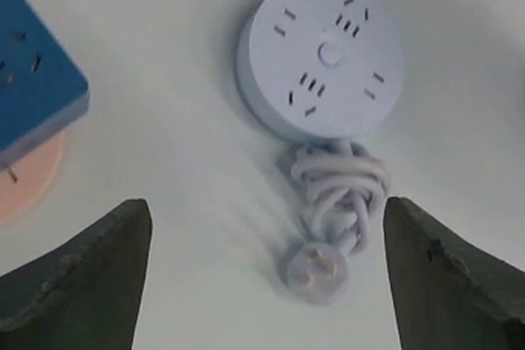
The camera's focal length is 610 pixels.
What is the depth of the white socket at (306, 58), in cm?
37.6
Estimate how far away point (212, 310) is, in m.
0.354
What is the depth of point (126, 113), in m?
0.348
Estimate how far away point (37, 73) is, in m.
0.254
